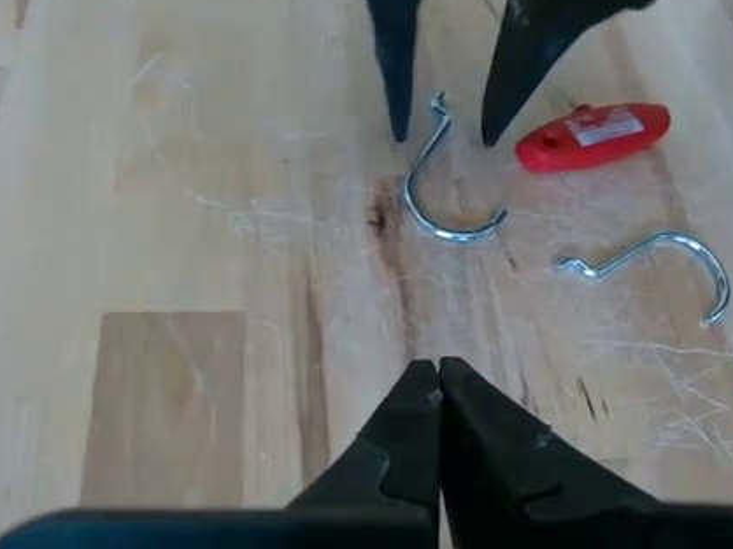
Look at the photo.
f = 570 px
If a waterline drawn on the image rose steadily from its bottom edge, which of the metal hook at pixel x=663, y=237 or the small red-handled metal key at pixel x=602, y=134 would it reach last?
the small red-handled metal key
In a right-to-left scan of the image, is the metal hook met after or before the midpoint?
before
